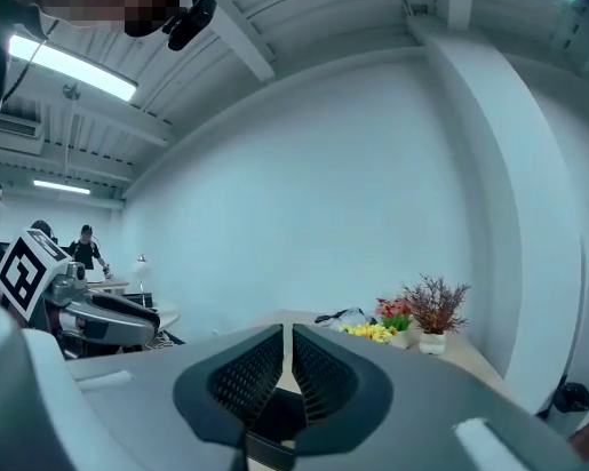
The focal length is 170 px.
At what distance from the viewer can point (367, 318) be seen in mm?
786

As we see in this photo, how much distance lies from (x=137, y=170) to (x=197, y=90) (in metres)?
2.316

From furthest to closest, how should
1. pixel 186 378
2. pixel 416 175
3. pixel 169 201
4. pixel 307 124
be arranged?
pixel 169 201, pixel 307 124, pixel 416 175, pixel 186 378

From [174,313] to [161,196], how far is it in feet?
6.281

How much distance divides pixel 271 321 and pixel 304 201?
31.39 inches

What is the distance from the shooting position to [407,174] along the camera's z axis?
90.0 centimetres

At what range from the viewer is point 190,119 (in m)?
1.817

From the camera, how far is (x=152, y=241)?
85.15 inches

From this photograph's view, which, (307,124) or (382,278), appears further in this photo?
(307,124)

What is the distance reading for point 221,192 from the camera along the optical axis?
59.87 inches

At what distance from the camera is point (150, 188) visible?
2320mm

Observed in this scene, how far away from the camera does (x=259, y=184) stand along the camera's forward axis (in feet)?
4.383

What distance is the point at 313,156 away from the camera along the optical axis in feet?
3.793

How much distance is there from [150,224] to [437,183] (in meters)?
3.400

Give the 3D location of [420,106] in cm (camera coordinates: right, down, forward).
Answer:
(86.3, -88.6, 86.9)

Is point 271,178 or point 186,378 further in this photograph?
point 271,178

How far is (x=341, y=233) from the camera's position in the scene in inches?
40.97

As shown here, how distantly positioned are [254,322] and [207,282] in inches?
25.31

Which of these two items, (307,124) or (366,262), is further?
(307,124)

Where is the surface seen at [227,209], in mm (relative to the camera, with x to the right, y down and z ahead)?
(-604, -233, 1472)

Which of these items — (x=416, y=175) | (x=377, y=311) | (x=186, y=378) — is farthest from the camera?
(x=416, y=175)

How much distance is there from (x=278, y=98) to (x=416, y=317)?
1826mm

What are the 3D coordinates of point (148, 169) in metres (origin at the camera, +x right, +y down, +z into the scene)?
(-2.525, -1.158, 2.335)
